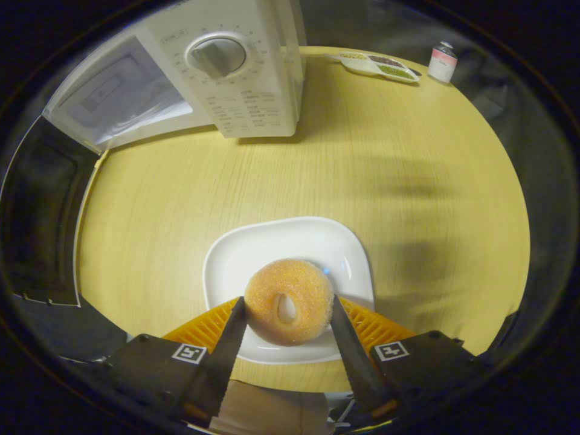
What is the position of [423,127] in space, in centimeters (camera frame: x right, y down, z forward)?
(17.9, -13.8, 18.4)

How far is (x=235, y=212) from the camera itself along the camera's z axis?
183mm

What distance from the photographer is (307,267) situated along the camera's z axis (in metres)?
0.135

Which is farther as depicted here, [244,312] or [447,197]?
[447,197]

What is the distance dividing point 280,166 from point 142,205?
0.641 feet

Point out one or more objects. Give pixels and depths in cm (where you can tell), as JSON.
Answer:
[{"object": "microwave oven", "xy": [237, 78]}, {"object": "doughnut", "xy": [288, 300]}, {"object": "table", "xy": [413, 157], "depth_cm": 17.5}, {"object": "white plate", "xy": [237, 254], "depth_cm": 16.8}]

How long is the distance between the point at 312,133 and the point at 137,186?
0.856 ft

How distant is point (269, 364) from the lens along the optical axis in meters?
0.129

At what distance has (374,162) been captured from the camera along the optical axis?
17.9 centimetres

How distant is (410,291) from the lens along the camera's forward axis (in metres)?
0.140

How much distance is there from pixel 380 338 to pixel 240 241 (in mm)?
142

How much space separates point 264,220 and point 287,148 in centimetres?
9.3

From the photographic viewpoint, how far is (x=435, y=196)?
0.523 feet

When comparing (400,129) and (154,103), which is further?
(154,103)

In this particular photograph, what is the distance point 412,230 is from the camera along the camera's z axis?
0.155 meters

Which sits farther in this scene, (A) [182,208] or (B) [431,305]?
(A) [182,208]

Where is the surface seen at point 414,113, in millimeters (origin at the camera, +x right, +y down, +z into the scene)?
(179, -170, 192)

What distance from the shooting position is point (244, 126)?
0.570 ft
